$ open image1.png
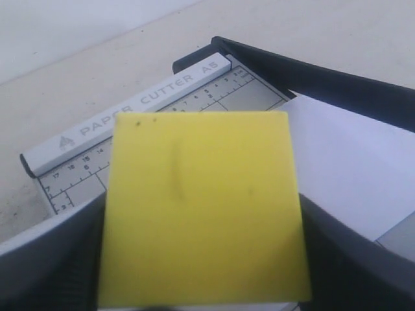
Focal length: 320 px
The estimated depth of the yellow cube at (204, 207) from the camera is 10.5 centimeters.
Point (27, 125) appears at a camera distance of 28.7 centimeters.
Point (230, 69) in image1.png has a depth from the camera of 26.0 centimeters.
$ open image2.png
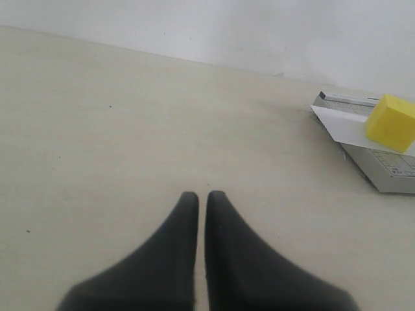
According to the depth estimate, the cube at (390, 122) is 49.2 centimeters from the camera.
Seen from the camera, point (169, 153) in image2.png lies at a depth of 40.7 centimeters.
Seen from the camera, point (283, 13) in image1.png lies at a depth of 37.5 centimeters.
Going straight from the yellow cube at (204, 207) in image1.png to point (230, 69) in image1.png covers 17.6 centimeters.
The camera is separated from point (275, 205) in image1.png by 10.6 centimeters.
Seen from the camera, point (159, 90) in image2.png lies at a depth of 53.8 centimeters.
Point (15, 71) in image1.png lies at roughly 32.2 centimeters from the camera.
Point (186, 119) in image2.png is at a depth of 48.3 centimeters.
